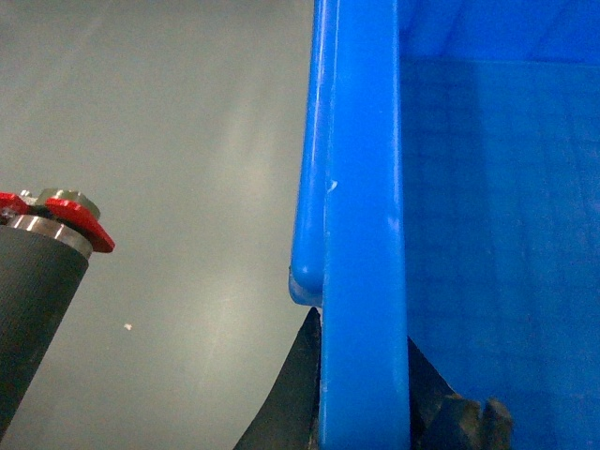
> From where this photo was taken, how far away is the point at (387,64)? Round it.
3 inches
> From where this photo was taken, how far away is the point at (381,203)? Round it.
3 inches
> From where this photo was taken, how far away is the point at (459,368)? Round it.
9 inches
